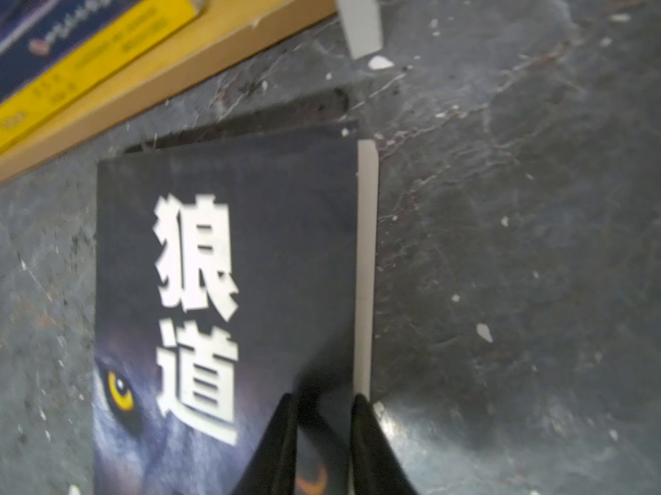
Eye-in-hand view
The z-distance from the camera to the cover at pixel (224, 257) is 4.9 inches.
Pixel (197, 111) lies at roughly 5.5 inches from the camera.
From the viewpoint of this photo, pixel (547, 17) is 3.9 inches away.
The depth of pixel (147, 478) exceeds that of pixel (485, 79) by 1.6 inches.
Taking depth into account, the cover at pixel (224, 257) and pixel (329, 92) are 3.3 inches apart.
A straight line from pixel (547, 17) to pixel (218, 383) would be 7.4 inches long.
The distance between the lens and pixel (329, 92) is 4.8 inches.
